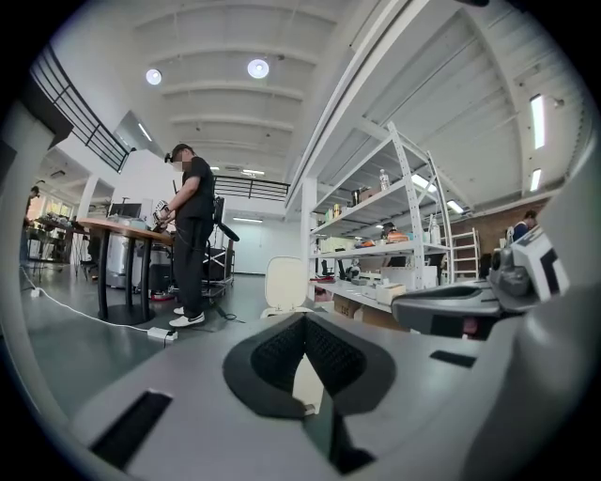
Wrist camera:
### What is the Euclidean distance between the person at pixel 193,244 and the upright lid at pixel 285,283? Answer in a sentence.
It's about 0.98 meters.

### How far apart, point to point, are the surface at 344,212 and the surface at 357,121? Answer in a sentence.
I get 1.21 meters.

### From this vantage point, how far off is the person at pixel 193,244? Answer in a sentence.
That's 1.05 meters.

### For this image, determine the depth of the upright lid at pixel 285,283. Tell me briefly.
0.61 meters from the camera.

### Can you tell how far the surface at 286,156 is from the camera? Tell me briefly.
Approximately 5.67 meters.

